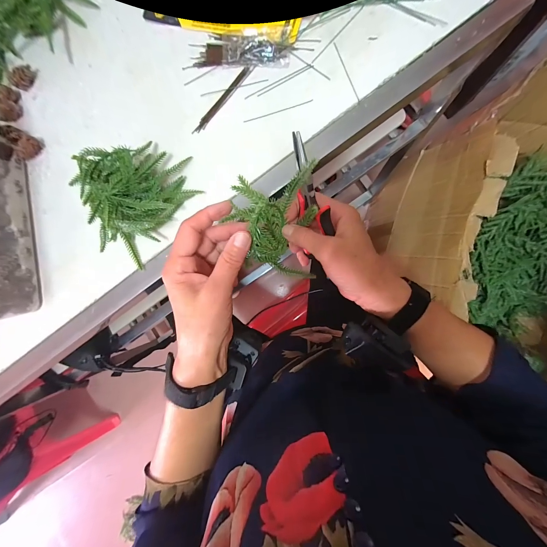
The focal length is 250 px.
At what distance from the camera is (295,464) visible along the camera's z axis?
203 mm

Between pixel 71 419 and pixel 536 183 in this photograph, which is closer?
pixel 536 183

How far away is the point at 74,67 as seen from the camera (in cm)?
36.3

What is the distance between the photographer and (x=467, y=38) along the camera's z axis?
11.67 inches

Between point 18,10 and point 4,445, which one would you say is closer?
point 18,10

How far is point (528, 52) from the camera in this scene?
80.2cm

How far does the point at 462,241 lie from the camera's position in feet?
1.851

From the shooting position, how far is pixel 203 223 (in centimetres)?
21.8

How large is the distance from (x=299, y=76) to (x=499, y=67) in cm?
85.0

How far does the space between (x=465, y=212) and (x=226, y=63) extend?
585 millimetres

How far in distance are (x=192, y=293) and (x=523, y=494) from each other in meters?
0.268

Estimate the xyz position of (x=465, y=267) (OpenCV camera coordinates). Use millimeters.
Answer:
(429, -12, 550)

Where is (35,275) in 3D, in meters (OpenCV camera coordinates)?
(-0.347, 0.002, 0.360)

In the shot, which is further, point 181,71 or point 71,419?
point 71,419

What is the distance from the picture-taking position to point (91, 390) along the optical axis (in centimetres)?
121.9

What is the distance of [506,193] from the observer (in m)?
0.849

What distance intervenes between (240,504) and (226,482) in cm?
2.8

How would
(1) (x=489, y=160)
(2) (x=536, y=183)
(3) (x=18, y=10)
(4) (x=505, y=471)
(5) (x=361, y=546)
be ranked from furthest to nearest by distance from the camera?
1. (2) (x=536, y=183)
2. (1) (x=489, y=160)
3. (3) (x=18, y=10)
4. (4) (x=505, y=471)
5. (5) (x=361, y=546)

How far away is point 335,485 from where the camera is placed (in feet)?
0.587

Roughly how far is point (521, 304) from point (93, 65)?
4.332 ft

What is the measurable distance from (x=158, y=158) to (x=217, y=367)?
275mm

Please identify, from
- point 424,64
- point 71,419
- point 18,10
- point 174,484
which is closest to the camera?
point 174,484

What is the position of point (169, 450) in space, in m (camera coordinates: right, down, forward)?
(-0.104, 0.177, 0.247)
